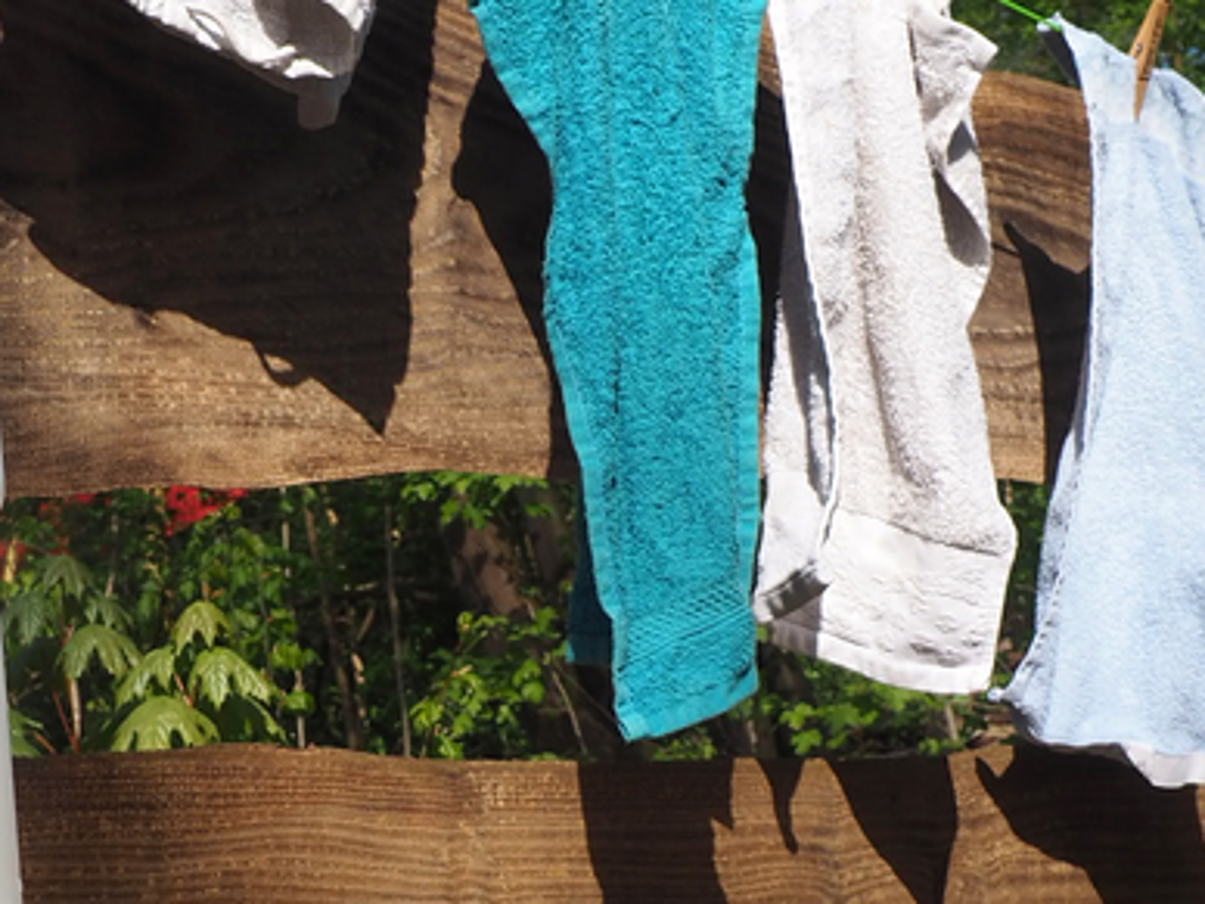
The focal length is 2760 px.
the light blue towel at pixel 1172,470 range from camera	110.5 cm
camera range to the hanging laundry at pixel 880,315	100.2 cm
